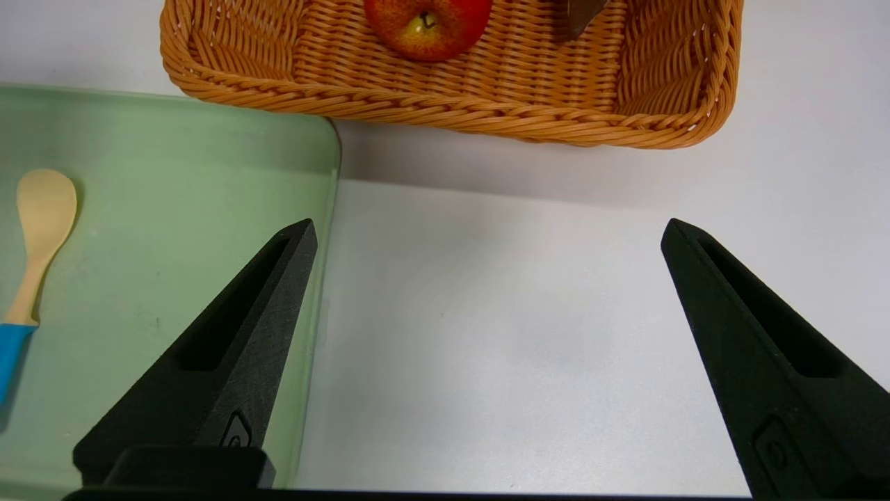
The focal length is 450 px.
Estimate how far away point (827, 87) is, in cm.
31.5
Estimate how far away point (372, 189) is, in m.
0.310
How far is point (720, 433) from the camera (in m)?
0.277
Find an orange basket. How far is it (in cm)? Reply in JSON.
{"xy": [631, 85], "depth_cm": 29.2}
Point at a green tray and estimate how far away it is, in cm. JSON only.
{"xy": [196, 175], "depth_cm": 31.4}
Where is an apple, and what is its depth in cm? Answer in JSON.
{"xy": [427, 28], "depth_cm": 26.7}
